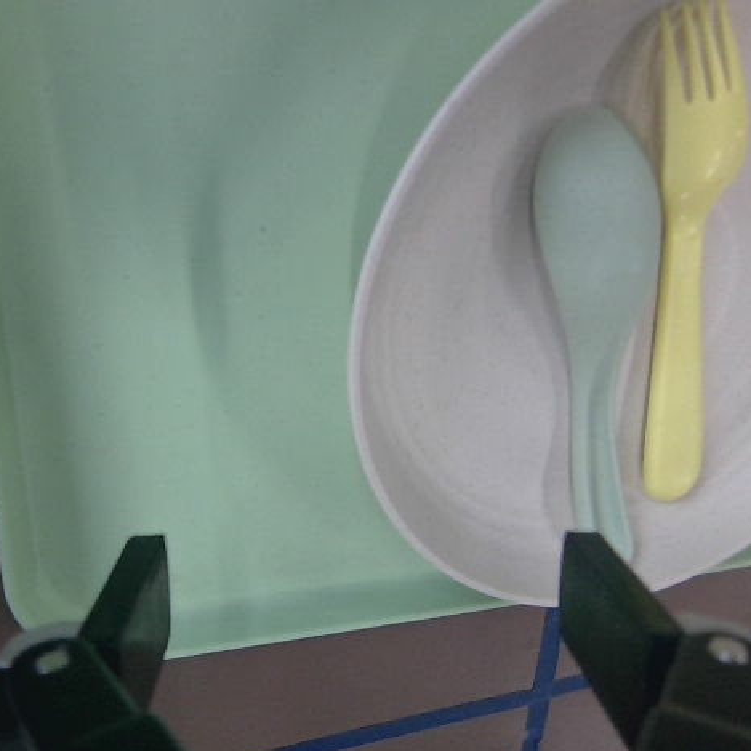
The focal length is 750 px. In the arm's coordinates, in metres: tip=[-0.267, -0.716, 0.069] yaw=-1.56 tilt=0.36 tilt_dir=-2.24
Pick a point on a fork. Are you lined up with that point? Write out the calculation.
Fork: pixel (703, 100)
Going straight down, the gripper lands at: (284, 417)
Error right in the image ≈ 0.115 m
Error up in the image ≈ 0.085 m
Image right, in the arm's axes = (cos(yaw), sin(yaw)) = (cos(-1.56), sin(-1.56)) = (0.011, -1.000)
Image up, in the arm's axes = (-sin(yaw), cos(yaw)) = (1.000, 0.011)
Move = error right · image right + error up · image up = 0.115 · (0.011, -1.000) + 0.085 · (1.000, 0.011) = (0.086, -0.114) m
Goal = tip + move = (-0.267, -0.716) + (0.086, -0.114) = (-0.181, -0.830) m
Length of the move = √(0.086² + (-0.114)²) = 0.143 m
Lined up (within 0.02 m)? 0.143 ≥ 0.02, so no
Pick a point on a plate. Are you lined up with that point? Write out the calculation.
Plate: pixel (458, 345)
Going straight down, the gripper lands at: (284, 417)
Error right in the image ≈ 0.055 m
Error up in the image ≈ 0.015 m
Image right, in the arm's axes = (cos(yaw), sin(yaw)) = (cos(-1.56), sin(-1.56)) = (0.011, -1.000)
Image up, in the arm's axes = (-sin(yaw), cos(yaw)) = (1.000, 0.011)
Move = error right · image right + error up · image up = 0.055 · (0.011, -1.000) + 0.015 · (1.000, 0.011) = (0.016, -0.055) m
Goal = tip + move = (-0.267, -0.716) + (0.016, -0.055) = (-0.251, -0.771) m
Length of the move = √(0.016² + (-0.055)²) = 0.057 m
Lined up (within 0.02 m)? 0.057 ≥ 0.02, so no
